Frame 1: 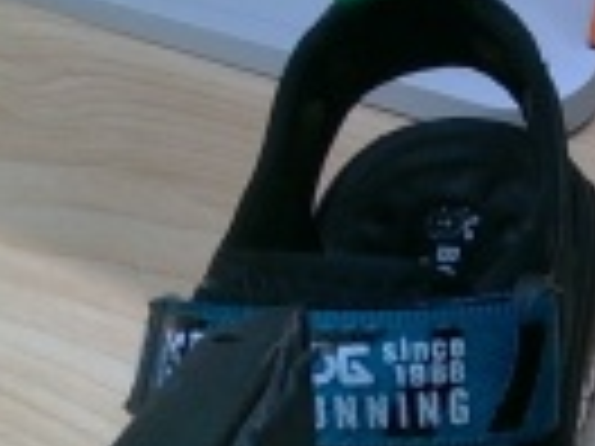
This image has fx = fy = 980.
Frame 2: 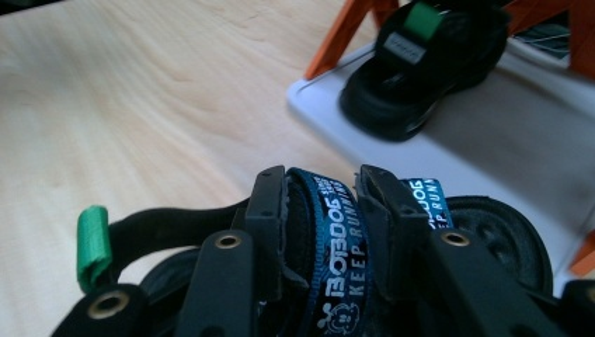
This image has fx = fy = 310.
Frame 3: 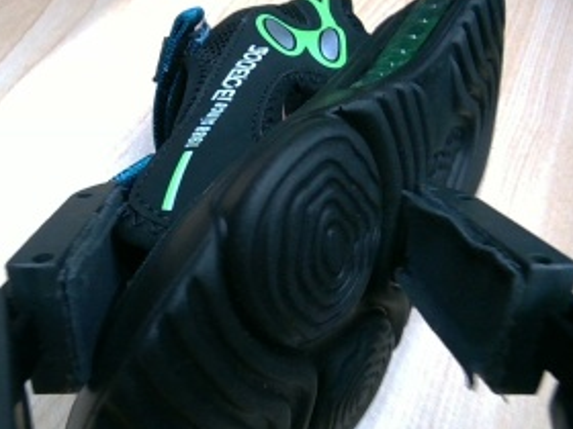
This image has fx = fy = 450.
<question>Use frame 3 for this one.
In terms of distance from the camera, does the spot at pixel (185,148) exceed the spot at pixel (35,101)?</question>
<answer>Nope.</answer>
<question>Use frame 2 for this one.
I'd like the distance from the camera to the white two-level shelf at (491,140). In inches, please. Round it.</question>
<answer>10 inches.</answer>
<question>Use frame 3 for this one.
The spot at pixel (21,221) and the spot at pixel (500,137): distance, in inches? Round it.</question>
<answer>8 inches.</answer>
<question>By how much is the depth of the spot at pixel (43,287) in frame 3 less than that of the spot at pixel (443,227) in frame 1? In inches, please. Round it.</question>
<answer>6 inches.</answer>
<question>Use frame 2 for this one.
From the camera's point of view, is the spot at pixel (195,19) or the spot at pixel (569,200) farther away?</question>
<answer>The spot at pixel (195,19).</answer>
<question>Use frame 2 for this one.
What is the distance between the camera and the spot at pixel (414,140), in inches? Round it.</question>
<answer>10 inches.</answer>
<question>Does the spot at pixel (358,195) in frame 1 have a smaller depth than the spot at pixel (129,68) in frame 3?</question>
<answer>Nope.</answer>
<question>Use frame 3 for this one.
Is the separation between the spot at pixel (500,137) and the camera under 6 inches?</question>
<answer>Nope.</answer>
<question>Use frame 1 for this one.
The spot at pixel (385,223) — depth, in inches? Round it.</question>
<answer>8 inches.</answer>
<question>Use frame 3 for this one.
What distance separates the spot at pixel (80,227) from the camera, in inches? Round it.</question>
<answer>3 inches.</answer>
